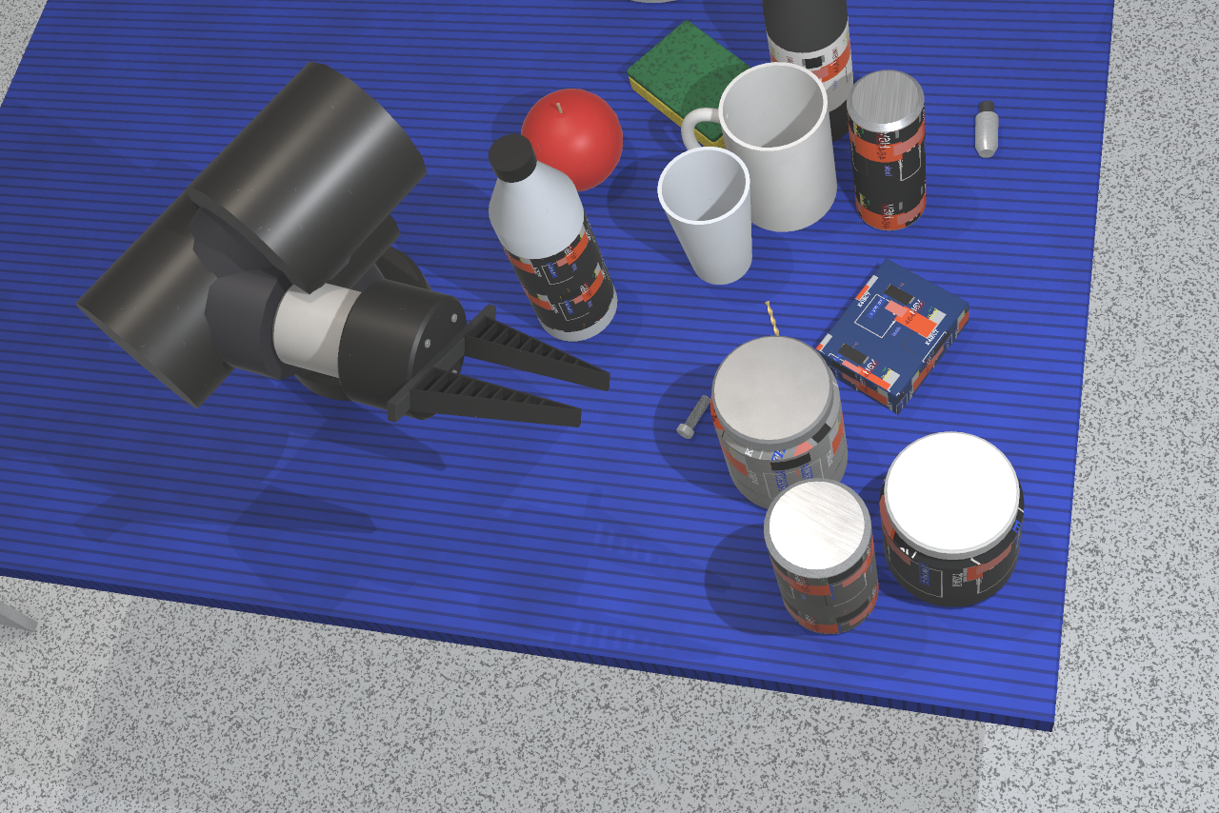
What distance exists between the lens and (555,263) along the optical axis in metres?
1.054

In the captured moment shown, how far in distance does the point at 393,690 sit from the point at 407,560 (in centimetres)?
79.3

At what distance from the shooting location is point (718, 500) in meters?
1.073

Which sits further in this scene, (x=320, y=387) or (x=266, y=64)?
(x=266, y=64)

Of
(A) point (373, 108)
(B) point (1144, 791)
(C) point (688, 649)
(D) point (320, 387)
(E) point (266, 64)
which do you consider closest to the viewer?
(A) point (373, 108)

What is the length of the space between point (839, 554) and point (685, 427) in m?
0.213

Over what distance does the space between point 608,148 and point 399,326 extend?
1.197 ft

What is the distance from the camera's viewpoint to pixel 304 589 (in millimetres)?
1107

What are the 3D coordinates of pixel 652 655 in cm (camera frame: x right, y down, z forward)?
(3.0, 17.2, 103.2)

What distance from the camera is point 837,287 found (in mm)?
1129

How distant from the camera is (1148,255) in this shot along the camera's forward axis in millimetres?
1903

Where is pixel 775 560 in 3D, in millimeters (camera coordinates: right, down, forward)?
(102, 94, 920)

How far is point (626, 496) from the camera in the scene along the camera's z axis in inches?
42.85

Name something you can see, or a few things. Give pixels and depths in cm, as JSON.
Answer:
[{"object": "box", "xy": [893, 335], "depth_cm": 106.9}, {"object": "plug", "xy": [987, 129], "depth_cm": 114.3}]

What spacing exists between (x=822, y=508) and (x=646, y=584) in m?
0.180

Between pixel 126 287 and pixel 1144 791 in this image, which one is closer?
pixel 126 287

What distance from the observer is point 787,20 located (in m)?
1.064

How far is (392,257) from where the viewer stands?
3.870ft
